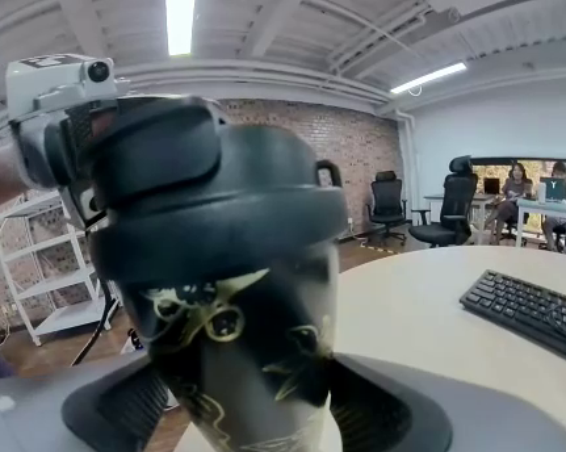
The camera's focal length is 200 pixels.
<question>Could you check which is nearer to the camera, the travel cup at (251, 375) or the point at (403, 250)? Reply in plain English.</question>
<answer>Going with the travel cup at (251, 375).</answer>
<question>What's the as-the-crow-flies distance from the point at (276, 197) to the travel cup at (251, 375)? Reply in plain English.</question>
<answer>51 millimeters</answer>
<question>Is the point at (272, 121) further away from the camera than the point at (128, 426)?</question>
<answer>Yep</answer>
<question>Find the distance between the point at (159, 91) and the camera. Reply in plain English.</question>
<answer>It's roughly 1951 millimeters from the lens.</answer>
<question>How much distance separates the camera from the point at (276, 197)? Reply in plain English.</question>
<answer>46 millimeters or so.</answer>
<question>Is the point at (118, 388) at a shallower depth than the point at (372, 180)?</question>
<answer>Yep</answer>
